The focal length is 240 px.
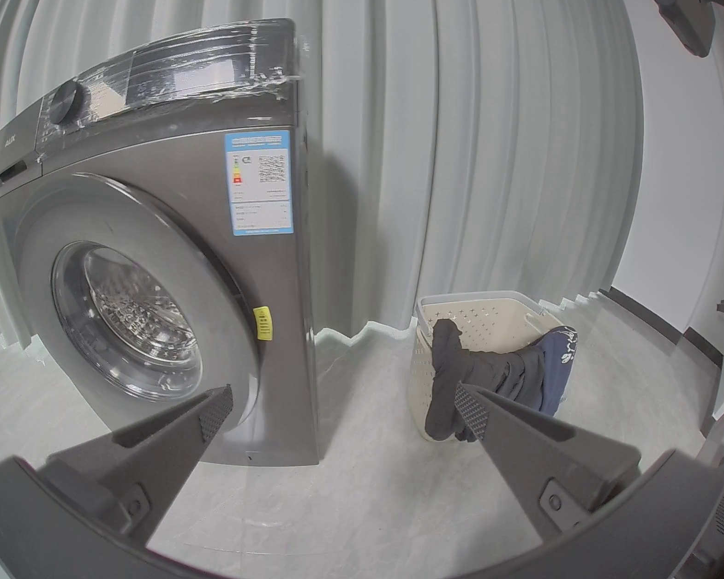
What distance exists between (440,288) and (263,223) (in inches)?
35.75

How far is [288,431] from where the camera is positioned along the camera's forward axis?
1.414ft

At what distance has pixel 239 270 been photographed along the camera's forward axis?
261 millimetres

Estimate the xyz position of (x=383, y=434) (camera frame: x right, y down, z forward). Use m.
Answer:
(0.067, 0.420, 0.646)

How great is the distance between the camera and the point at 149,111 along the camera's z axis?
0.148 metres

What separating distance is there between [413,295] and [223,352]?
84.5cm

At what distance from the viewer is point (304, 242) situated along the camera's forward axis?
276 millimetres

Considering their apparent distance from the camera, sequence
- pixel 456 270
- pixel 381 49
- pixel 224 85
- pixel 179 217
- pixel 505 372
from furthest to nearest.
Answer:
pixel 456 270 > pixel 381 49 > pixel 505 372 > pixel 179 217 > pixel 224 85

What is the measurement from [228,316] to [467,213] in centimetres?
99.6

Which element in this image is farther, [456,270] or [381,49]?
[456,270]

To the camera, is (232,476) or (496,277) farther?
(496,277)

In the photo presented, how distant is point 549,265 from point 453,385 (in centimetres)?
122.3

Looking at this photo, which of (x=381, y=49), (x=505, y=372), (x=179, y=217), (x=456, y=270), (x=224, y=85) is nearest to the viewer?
(x=224, y=85)

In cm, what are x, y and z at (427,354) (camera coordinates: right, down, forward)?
(15.6, 15.6, 56.6)

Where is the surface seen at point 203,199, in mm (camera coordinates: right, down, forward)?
(-169, -95, 213)

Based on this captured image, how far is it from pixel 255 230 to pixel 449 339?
1.335 ft

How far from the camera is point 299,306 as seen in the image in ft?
0.984

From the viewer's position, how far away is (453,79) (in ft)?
2.122

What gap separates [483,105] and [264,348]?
1099 millimetres

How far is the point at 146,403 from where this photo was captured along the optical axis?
0.344 meters

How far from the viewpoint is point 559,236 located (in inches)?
43.48

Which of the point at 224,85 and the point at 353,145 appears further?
the point at 353,145

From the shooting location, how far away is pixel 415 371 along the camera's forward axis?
2.223ft
